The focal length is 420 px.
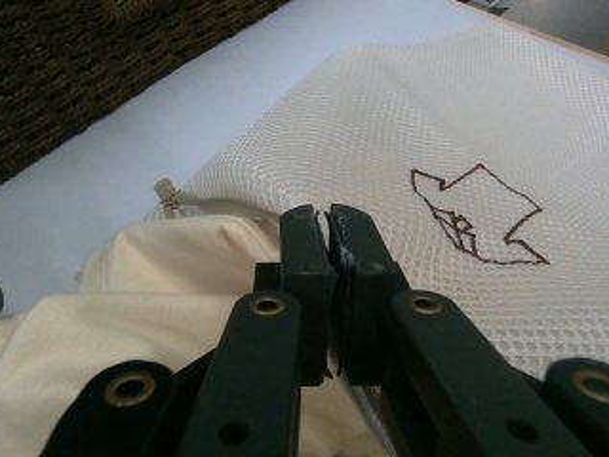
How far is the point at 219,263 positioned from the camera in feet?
0.494

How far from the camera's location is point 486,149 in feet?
0.881

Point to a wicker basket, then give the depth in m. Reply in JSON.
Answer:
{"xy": [39, 79], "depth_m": 0.267}

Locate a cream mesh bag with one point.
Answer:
(564, 143)

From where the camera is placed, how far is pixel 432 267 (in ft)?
0.727

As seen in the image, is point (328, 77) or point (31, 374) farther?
point (328, 77)

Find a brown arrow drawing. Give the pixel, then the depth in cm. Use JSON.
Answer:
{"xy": [478, 214], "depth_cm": 24.0}

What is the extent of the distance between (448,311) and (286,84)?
287 mm

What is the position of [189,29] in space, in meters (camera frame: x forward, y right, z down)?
(0.331, -0.093, -0.161)

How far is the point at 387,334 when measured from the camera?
77 millimetres

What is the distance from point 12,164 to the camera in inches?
11.21

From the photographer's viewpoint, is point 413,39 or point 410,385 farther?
point 413,39

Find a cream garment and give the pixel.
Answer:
[132,294]

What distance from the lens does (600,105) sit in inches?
11.26

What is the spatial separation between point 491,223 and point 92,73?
285 mm

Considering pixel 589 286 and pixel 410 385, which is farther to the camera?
pixel 589 286

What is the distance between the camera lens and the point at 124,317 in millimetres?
130

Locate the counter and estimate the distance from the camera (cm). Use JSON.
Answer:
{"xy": [132, 160], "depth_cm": 29.2}

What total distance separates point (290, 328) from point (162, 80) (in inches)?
12.86

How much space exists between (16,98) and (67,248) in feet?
0.345

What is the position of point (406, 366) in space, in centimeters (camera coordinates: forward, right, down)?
(6.8, 1.7, 2.3)

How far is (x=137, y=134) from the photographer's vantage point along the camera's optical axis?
1.004 ft
